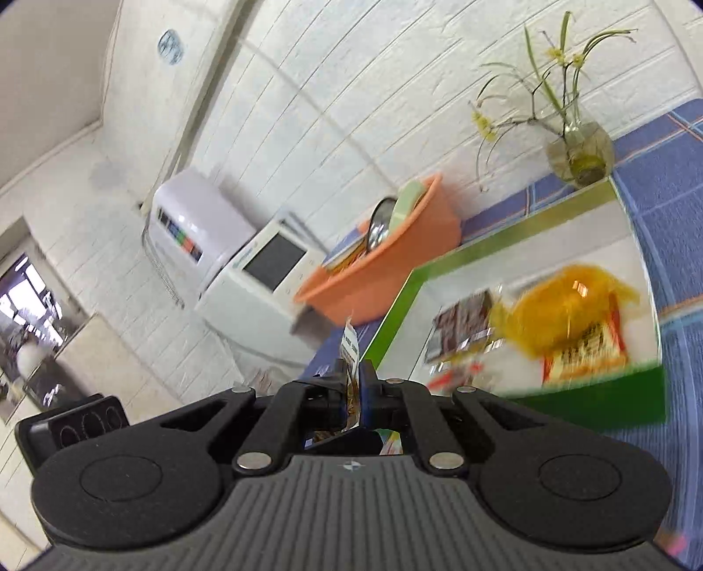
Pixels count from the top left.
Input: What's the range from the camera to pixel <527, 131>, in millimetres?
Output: 453 millimetres from the camera.
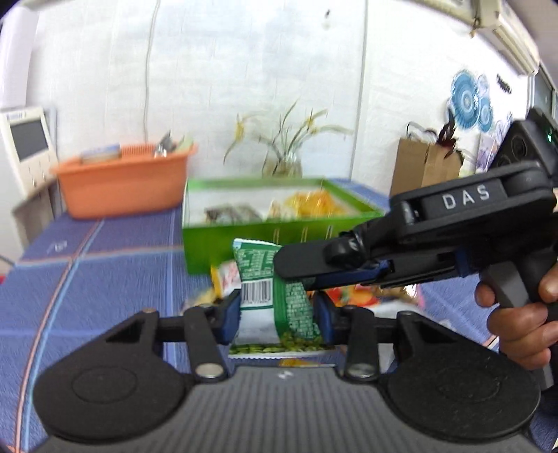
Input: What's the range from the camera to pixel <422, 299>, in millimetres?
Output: 278 millimetres from the camera.
